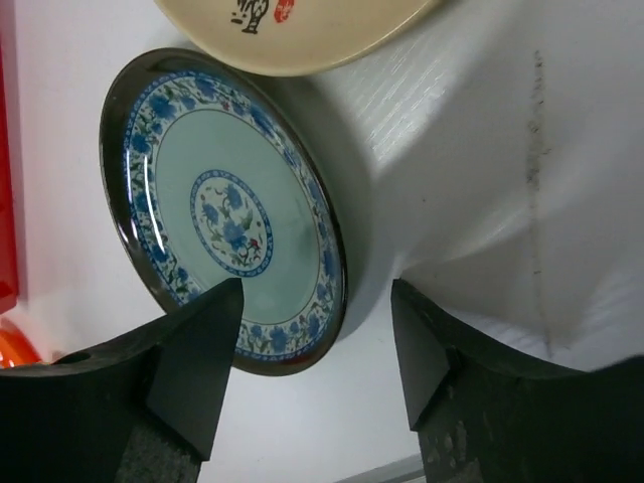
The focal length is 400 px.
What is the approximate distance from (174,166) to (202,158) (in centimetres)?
2.3

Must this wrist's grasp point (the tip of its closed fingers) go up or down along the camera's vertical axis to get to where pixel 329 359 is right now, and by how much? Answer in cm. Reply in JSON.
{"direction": "down", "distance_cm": 3.9}

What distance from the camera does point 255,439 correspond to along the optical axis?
0.867 ft

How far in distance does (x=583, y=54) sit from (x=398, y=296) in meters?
0.09

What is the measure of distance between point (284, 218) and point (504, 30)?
0.10 metres

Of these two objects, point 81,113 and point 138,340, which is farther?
point 81,113

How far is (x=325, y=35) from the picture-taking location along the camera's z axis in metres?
0.11

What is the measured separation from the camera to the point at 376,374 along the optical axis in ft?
0.57

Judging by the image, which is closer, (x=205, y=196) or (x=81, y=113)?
(x=205, y=196)

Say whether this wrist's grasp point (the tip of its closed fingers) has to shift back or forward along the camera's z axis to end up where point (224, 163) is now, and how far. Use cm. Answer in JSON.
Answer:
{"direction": "forward", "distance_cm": 2.4}

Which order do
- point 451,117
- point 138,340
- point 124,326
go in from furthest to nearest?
point 124,326 > point 451,117 > point 138,340

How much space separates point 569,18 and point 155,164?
0.18 m

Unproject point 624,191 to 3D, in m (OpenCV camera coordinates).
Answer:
(0.074, -0.012, 0.098)

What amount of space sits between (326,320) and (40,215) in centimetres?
28.4

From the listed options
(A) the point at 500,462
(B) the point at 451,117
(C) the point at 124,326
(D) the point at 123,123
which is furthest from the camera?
(C) the point at 124,326

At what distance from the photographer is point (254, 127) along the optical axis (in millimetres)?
155

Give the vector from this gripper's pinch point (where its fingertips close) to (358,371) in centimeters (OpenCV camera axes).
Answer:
(1.9, 4.2, 3.1)

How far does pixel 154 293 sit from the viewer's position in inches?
8.96

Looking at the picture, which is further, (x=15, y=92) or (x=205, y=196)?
(x=15, y=92)

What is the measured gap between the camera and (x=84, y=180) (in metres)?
0.25

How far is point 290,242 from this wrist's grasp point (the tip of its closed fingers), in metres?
0.03

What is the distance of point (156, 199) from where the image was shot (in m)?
0.21

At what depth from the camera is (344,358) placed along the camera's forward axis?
182mm

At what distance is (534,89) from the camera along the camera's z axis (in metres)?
0.10

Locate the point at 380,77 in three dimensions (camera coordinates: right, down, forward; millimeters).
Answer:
(15, -49, 121)

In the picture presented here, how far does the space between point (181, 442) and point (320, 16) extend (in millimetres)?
121

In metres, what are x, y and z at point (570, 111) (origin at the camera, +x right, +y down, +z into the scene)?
(0.060, -0.032, 0.098)
